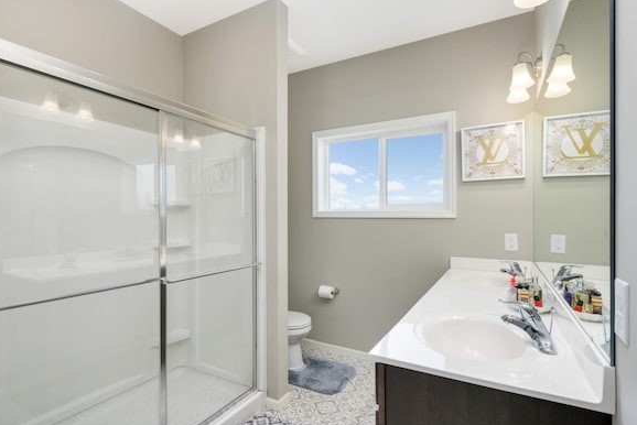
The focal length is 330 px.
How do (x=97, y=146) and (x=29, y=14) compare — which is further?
(x=29, y=14)

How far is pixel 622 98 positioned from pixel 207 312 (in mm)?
1840

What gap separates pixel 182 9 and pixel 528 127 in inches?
91.5

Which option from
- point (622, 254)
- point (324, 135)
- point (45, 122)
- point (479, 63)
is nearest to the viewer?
point (622, 254)

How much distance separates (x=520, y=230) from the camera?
215 cm

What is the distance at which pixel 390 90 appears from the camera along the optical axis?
259 cm

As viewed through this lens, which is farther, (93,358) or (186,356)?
(186,356)

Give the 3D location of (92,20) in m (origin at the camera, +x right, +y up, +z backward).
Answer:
(-1.33, 1.12, -1.93)

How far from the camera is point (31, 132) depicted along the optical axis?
1.16m

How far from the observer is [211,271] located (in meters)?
1.82

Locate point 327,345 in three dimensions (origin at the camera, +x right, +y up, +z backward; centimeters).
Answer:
(8, -112, -280)

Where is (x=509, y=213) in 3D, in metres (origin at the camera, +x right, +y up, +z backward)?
(1.23, 0.00, -2.18)

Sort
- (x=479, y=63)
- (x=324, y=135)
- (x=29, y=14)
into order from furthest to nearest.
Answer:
(x=324, y=135) > (x=479, y=63) > (x=29, y=14)

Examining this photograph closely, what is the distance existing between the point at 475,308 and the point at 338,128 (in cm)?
179

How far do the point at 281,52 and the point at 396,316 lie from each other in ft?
6.59

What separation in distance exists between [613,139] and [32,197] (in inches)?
68.9

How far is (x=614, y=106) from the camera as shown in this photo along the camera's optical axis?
0.79 m

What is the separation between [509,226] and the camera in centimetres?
218

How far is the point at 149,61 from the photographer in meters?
2.25

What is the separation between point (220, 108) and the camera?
2.24 metres

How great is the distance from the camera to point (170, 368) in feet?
5.17

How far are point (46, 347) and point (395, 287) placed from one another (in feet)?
6.77

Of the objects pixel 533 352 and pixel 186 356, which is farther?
pixel 186 356
